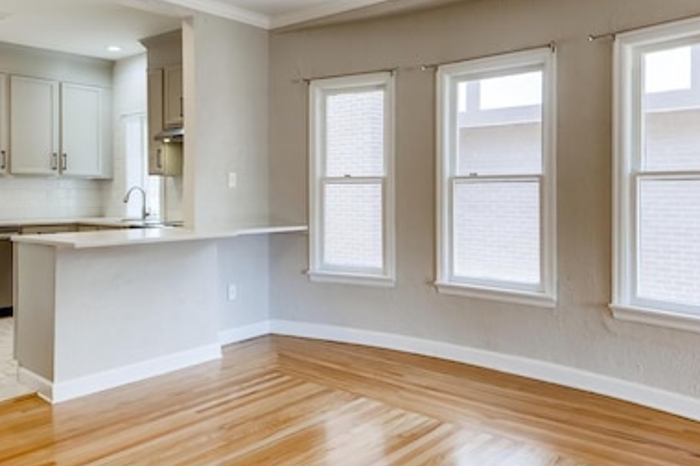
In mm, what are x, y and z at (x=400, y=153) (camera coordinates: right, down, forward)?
(359, -587, 4468)

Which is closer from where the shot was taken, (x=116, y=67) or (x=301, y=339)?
(x=301, y=339)

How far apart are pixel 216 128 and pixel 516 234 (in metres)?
2.27

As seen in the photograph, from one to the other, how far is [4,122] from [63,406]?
3447 mm

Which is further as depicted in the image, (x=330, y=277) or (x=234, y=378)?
(x=330, y=277)

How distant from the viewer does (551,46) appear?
3.79m

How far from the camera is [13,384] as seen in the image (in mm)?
3600

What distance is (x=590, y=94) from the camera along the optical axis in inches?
145

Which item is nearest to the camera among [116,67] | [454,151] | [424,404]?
[424,404]

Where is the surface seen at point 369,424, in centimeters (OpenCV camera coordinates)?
(8, 97, 321)

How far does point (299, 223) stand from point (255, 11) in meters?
1.73

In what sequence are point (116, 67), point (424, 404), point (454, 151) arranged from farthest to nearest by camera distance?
point (116, 67), point (454, 151), point (424, 404)

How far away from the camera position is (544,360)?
158 inches

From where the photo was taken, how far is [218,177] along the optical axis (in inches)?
178

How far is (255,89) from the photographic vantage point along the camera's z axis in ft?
15.7

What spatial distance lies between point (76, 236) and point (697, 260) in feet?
11.4

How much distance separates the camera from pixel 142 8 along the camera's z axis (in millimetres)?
3961

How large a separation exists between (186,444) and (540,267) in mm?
2377

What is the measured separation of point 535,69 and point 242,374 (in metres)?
2.71

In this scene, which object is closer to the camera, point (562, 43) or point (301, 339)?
point (562, 43)

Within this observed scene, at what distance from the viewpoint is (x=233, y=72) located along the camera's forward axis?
4.58m

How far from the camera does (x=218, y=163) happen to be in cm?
451

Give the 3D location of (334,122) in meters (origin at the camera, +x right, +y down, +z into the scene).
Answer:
(-0.13, -0.88, 4.77)
